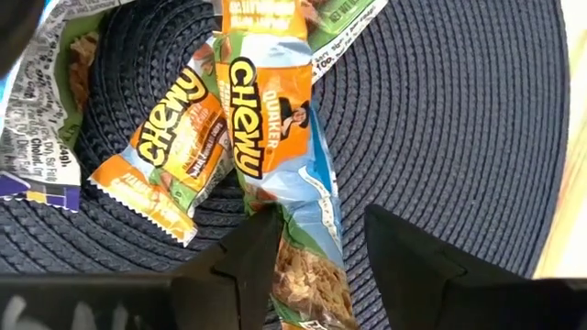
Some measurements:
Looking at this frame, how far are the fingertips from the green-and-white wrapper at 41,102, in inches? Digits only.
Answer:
3.9
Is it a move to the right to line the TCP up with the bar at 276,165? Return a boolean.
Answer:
false
